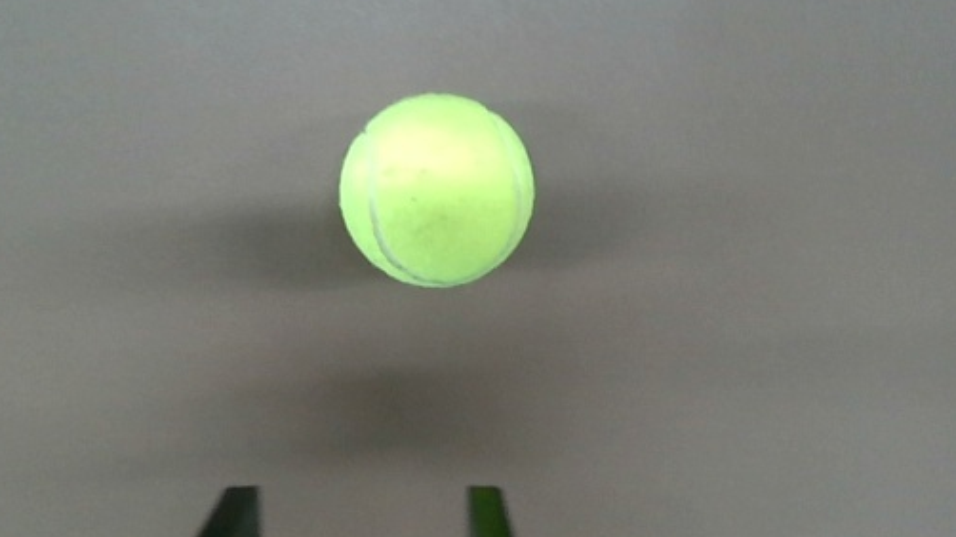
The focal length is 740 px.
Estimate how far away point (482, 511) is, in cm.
14.8
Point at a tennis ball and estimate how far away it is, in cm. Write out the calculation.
Location: (435, 191)
Opposite edges: (368, 122), (506, 259)
Size in the image = √((506 − 368)² + (259 − 122)²) = 194 px
True size ≈ 6.3 cm
Depth = focal length × true size / size in the image = 740 × 6.3 / 194 = 24.0 cm
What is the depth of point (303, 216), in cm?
28.0
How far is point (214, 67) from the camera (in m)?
0.267
